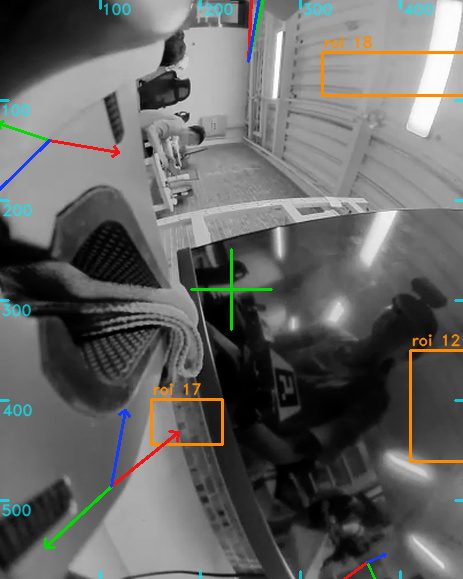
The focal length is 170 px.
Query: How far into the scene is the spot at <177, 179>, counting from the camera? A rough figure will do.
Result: 1.6 meters
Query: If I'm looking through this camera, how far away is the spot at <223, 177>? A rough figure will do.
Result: 2.6 meters
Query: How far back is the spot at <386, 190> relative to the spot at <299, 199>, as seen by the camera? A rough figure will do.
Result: 0.5 meters
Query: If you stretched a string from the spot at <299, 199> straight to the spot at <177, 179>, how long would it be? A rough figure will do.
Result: 1.4 meters
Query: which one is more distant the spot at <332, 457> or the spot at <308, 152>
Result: the spot at <308, 152>
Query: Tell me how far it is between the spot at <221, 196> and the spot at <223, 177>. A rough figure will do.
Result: 0.7 meters
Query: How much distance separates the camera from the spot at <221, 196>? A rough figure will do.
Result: 2.2 meters
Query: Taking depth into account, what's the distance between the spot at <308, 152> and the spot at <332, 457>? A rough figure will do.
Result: 3.5 meters
